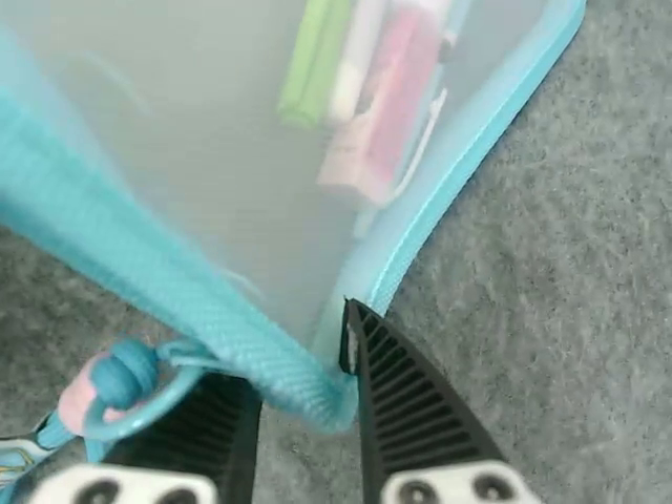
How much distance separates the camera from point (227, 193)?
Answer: About 6.1 inches.
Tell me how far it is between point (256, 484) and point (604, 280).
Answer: About 6.2 inches.
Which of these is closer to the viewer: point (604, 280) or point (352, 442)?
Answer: Point (352, 442).
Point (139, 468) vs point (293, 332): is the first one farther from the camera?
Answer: No.
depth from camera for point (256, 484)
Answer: About 6.4 inches.
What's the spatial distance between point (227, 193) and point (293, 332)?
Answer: About 2.0 inches.
